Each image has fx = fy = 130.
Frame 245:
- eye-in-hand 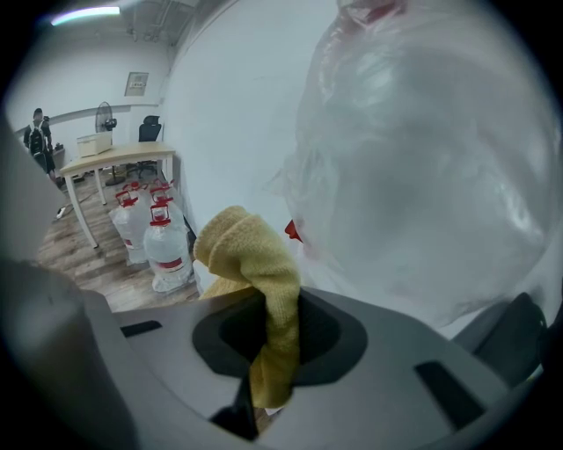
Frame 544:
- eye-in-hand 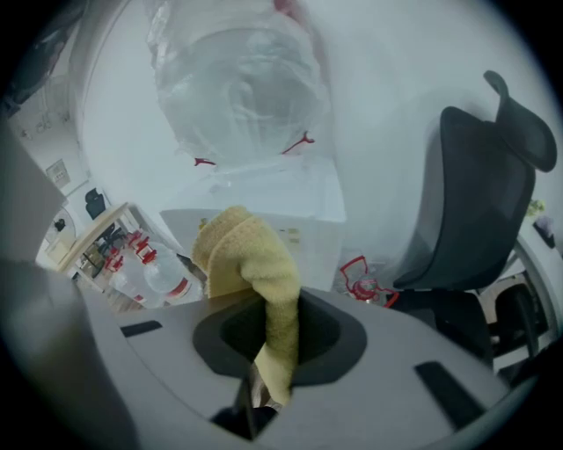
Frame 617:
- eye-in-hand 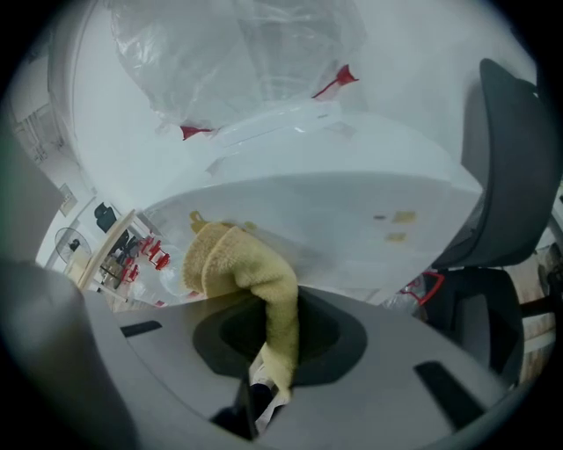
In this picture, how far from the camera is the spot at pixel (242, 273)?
The spot at pixel (242, 273) is at a depth of 8.5 centimetres.
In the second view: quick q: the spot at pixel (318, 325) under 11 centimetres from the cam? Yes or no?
Yes
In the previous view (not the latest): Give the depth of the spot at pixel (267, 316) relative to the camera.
The camera depth at the spot at pixel (267, 316) is 8.5 centimetres.
